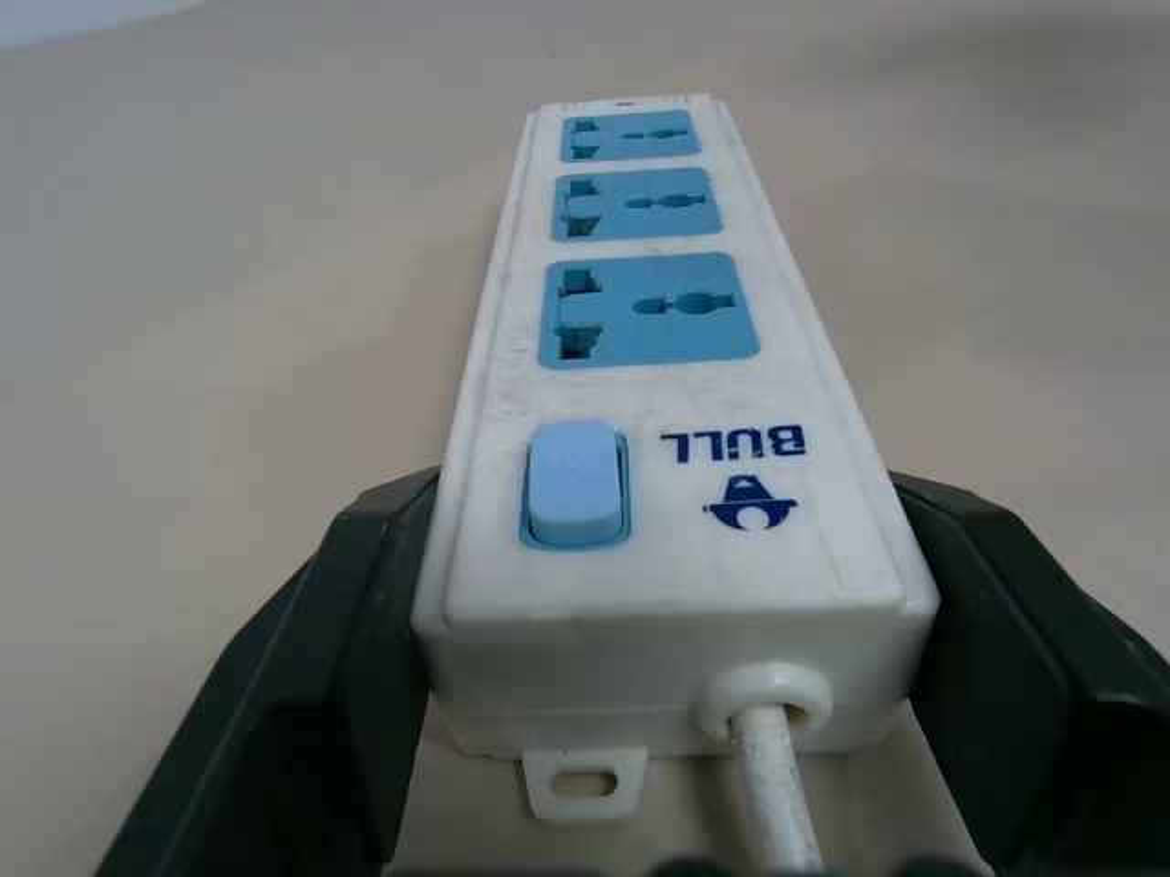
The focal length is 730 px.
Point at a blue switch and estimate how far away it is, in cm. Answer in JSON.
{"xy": [574, 503], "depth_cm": 7.7}
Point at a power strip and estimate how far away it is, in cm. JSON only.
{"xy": [671, 547], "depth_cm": 7.7}
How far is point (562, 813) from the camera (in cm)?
9.0
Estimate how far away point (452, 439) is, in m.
0.091
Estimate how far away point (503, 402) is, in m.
0.095
